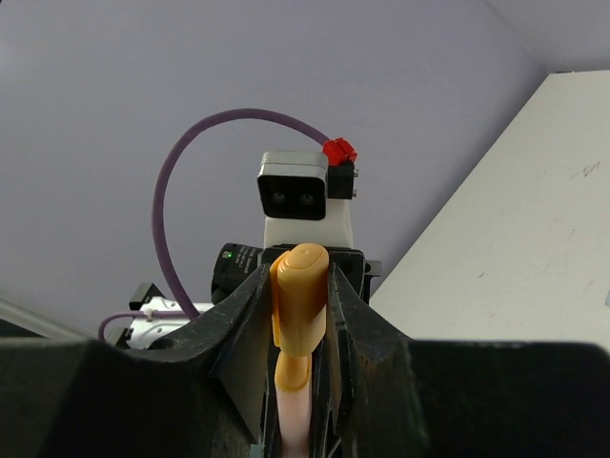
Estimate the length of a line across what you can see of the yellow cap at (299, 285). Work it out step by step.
Actual size ≈ 4.2 cm
Opposite edges: (299, 245), (299, 356)
Size in the image = 356 − 245 = 111 px
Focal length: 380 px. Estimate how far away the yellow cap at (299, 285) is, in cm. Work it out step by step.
Depth = focal length × actual size / size in the image = 380 × 4.2 / 111 = 14.4 cm
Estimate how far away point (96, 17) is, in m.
0.625
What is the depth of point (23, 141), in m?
0.669
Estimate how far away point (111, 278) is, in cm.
77.5
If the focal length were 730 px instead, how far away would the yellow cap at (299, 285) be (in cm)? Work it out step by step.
Depth = focal length × actual size / size in the image = 730 × 4.2 / 111 = 27.6 cm
